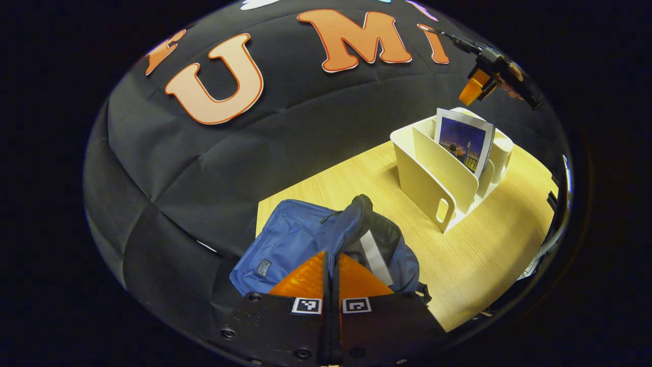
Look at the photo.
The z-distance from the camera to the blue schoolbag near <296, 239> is 37.9 cm.
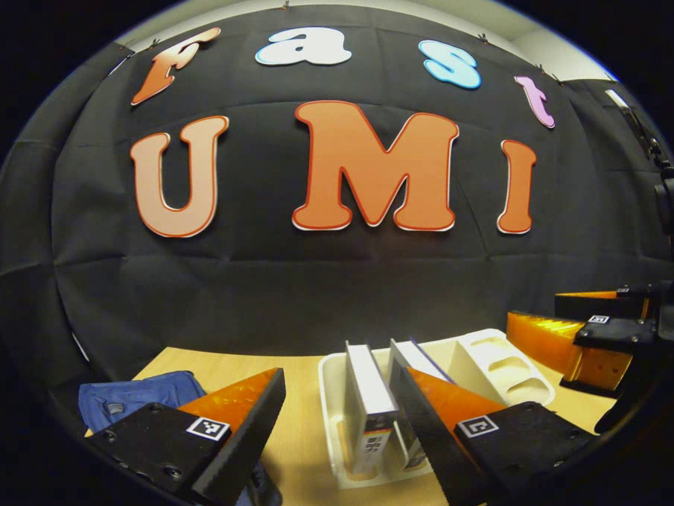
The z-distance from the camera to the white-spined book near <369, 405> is 18.1 cm.
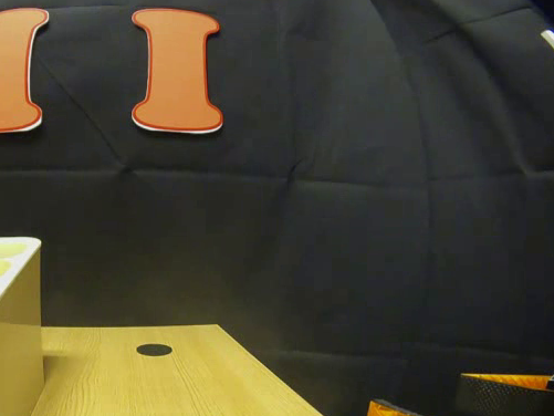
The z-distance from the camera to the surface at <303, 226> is 69.7 cm.
